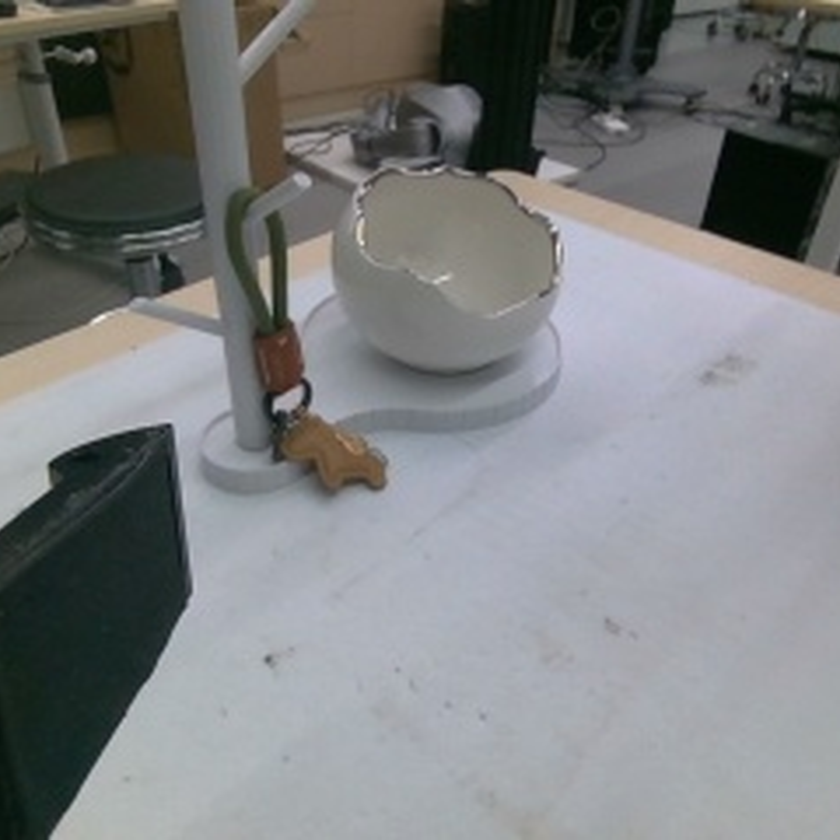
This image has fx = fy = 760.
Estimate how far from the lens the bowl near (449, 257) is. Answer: The depth is 48.8 centimeters.
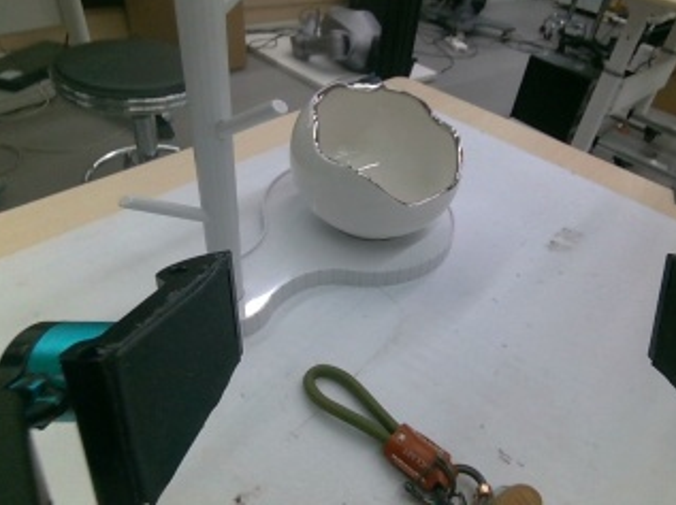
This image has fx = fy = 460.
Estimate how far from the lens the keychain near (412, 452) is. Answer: The depth is 24.7 centimeters.
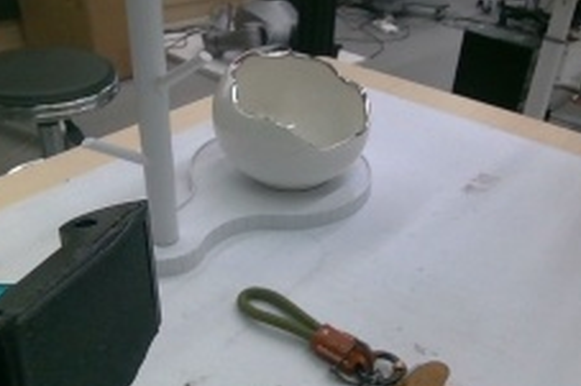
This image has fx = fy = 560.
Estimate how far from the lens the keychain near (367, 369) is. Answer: The depth is 33.1 centimeters.
